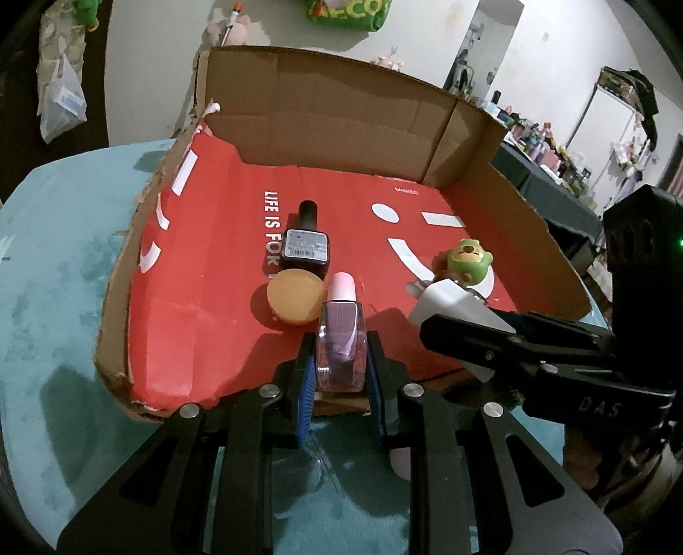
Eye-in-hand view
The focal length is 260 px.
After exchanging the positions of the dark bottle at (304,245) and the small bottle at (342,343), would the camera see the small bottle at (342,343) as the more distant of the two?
Yes
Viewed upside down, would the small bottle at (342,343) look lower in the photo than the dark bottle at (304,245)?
No
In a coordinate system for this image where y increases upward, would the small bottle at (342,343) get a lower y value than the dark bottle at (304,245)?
Yes
